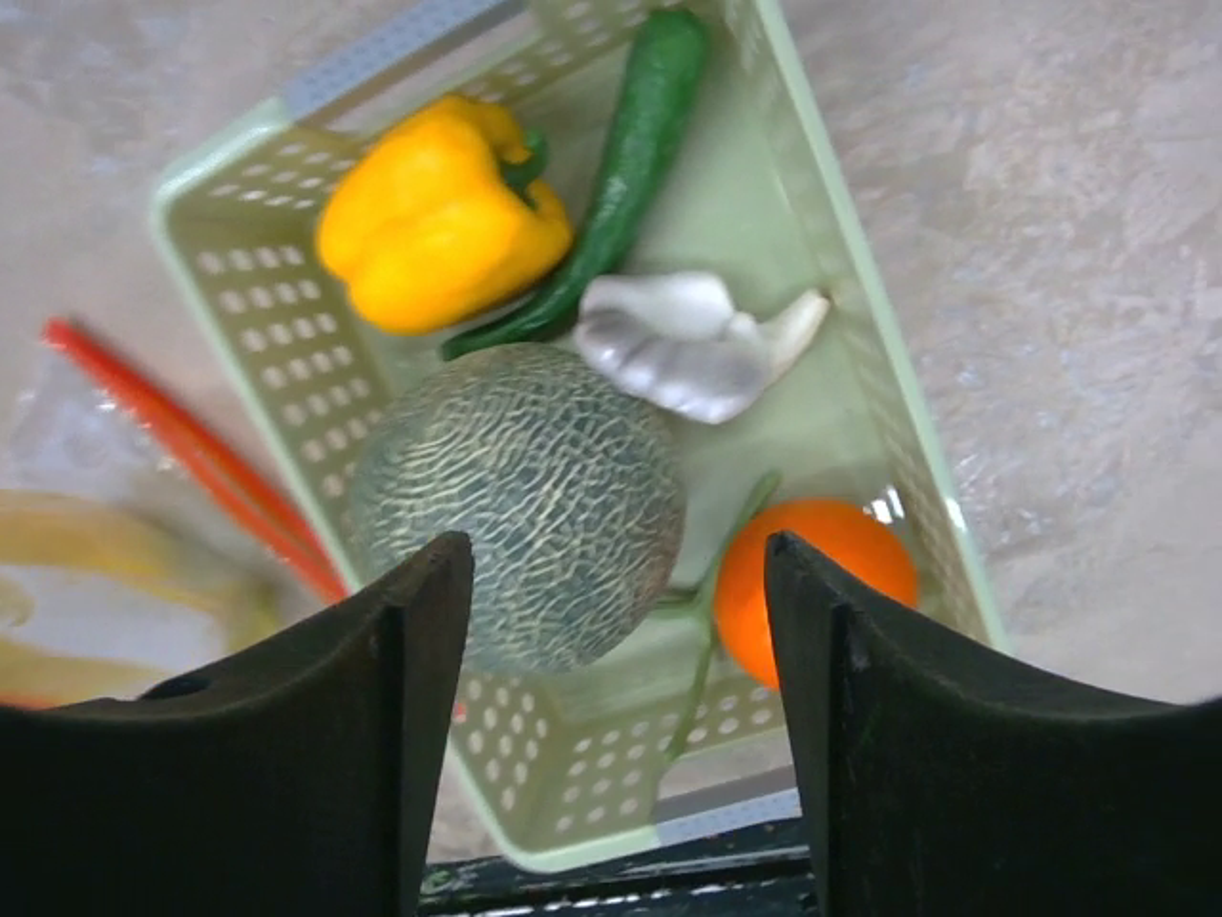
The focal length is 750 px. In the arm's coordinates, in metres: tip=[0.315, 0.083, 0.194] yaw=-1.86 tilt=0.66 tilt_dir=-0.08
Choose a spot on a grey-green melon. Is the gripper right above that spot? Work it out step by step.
Grey-green melon: pixel (516, 449)
Going straight down, the gripper lands at: (675, 434)
Gap right in the image ~ -0.043 m
Gap up in the image ~ 0.003 m
Image right, in the arm's axes = (cos(yaw), sin(yaw)) = (cos(-1.86), sin(-1.86)) = (-0.285, -0.958)
Image up, in the arm's axes = (-sin(yaw), cos(yaw)) = (0.958, -0.285)
Move = gap right * image right + gap up * image up = -0.043 * (-0.285, -0.958) + 0.003 * (0.958, -0.285) = (0.015, 0.040) m
Goal = tip + move = (0.315, 0.083) + (0.015, 0.040) = (0.330, 0.123) m
Length of the move = sqrt(0.015**2 + 0.040**2) = 0.043 m
Lined up (within 0.02 m)? 0.043 >= 0.02, so no
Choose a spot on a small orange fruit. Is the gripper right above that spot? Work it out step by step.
Small orange fruit: pixel (854, 539)
Going straight down, the gripper lands at: (675, 434)
Gap right in the image ~ 0.064 m
Gap up in the image ~ -0.039 m
Image right, in the arm's axes = (cos(yaw), sin(yaw)) = (cos(-1.86), sin(-1.86)) = (-0.285, -0.958)
Image up, in the arm's axes = (-sin(yaw), cos(yaw)) = (0.958, -0.285)
Move = gap right * image right + gap up * image up = 0.064 * (-0.285, -0.958) + (-0.039) * (0.958, -0.285) = (-0.056, -0.050) m
Goal = tip + move = (0.315, 0.083) + (-0.056, -0.050) = (0.259, 0.033) m
Length of the move = sqrt((-0.056)**2 + (-0.050)**2) = 0.075 m
Lined up (within 0.02 m)? 0.075 >= 0.02, so no
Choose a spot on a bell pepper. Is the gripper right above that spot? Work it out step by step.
Bell pepper: pixel (443, 224)
Going straight down, the gripper lands at: (675, 434)
Gap right in the image ~ -0.077 m
Gap up in the image ~ 0.070 m
Image right, in the arm's axes = (cos(yaw), sin(yaw)) = (cos(-1.86), sin(-1.86)) = (-0.285, -0.958)
Image up, in the arm's axes = (-sin(yaw), cos(yaw)) = (0.958, -0.285)
Move = gap right * image right + gap up * image up = -0.077 * (-0.285, -0.958) + 0.070 * (0.958, -0.285) = (0.089, 0.054) m
Goal = tip + move = (0.315, 0.083) + (0.089, 0.054) = (0.404, 0.137) m
Length of the move = sqrt(0.089**2 + 0.054**2) = 0.104 m
Lined up (within 0.02 m)? 0.104 >= 0.02, so no
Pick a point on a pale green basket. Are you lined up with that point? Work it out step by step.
Pale green basket: pixel (562, 759)
Going straight down, the gripper lands at: (675, 434)
Gap right in the image ~ -0.056 m
Gap up in the image ~ -0.165 m
Image right, in the arm's axes = (cos(yaw), sin(yaw)) = (cos(-1.86), sin(-1.86)) = (-0.285, -0.958)
Image up, in the arm's axes = (-sin(yaw), cos(yaw)) = (0.958, -0.285)
Move = gap right * image right + gap up * image up = -0.056 * (-0.285, -0.958) + (-0.165) * (0.958, -0.285) = (-0.142, 0.101) m
Goal = tip + move = (0.315, 0.083) + (-0.142, 0.101) = (0.173, 0.184) m
Length of the move = sqrt((-0.142)**2 + 0.101**2) = 0.174 m
Lined up (within 0.02 m)? 0.174 >= 0.02, so no
